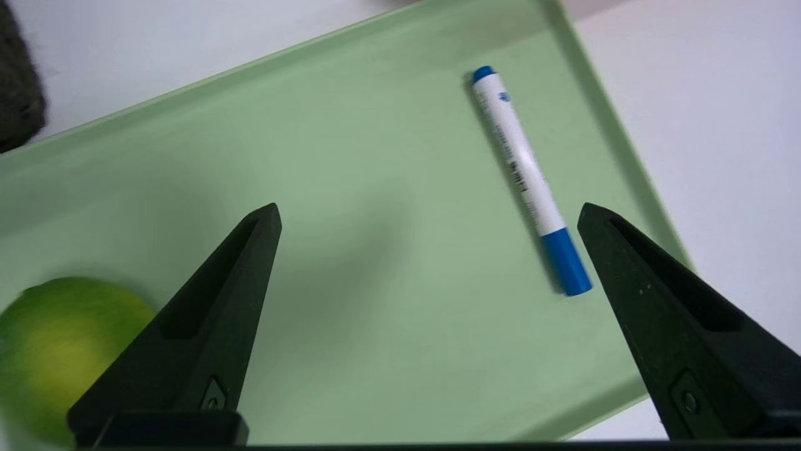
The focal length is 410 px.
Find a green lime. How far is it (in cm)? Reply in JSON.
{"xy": [56, 351], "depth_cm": 16.8}
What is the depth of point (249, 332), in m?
0.095
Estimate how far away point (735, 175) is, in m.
0.258
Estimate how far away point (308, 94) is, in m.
0.251
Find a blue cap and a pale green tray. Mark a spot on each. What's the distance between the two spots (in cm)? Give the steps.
Blue cap: pixel (567, 262), depth ≈ 22.9 cm
Pale green tray: pixel (376, 156), depth ≈ 24.8 cm
Difference across the image ≈ 12.7 cm
Depth difference = 24.8 − 22.9 = 1.9 cm
Total distance = √(difference across the image² + depth difference²) = √(12.7² + 1.9²) = 12.8 cm
